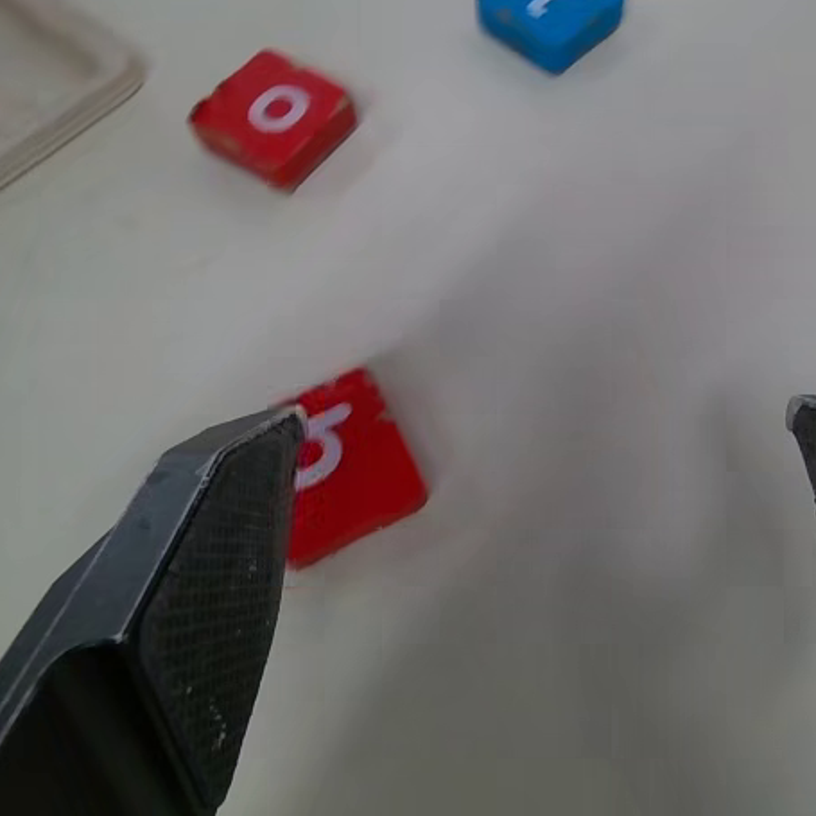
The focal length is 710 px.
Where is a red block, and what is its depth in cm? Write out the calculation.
Pixel: (275, 117)
Edge pixels: (231, 160), (318, 74)
Size in pixels = √((318 - 231)² + (160 - 74)²) = 122 px
Physical size ≈ 3.2 cm
Depth = focal length · physical size / size in pixels = 710 · 3.2 / 122 = 18.6 cm
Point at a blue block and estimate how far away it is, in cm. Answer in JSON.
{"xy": [551, 9], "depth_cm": 18.6}
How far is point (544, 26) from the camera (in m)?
0.184
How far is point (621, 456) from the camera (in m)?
0.138
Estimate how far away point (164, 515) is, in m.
0.067
